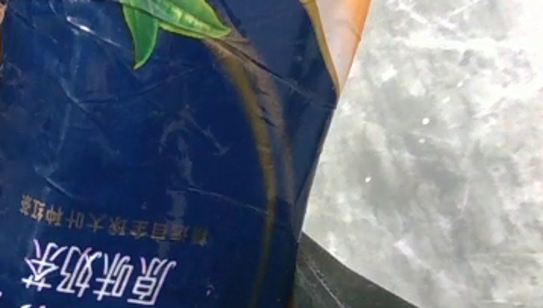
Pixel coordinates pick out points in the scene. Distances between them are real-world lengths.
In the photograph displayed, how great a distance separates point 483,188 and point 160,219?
0.30 m

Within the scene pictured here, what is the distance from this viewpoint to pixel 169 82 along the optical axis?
0.288ft

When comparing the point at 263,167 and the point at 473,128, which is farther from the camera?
the point at 473,128

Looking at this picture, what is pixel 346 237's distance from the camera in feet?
1.27

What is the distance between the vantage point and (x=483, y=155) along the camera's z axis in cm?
36.7

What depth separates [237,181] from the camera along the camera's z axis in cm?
9.6

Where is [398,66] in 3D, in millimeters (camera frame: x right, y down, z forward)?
(69, -50, 391)

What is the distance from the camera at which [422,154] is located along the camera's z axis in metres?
0.38

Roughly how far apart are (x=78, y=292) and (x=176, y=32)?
0.126ft

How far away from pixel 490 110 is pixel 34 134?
31.5 cm

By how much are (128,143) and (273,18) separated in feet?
0.09

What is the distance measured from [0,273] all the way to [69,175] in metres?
0.02

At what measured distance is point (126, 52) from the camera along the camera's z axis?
8.7 centimetres

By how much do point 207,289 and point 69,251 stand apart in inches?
0.82

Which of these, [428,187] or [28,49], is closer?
[28,49]

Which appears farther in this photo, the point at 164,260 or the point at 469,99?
the point at 469,99

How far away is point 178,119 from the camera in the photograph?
8.9 cm

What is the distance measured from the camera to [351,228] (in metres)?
0.39

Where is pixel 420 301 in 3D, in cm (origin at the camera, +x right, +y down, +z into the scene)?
(7.6, 7.7, 36.8)

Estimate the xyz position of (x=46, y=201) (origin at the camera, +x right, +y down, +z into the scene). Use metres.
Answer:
(-0.032, 0.007, 0.089)

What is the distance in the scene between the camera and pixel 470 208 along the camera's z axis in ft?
1.20
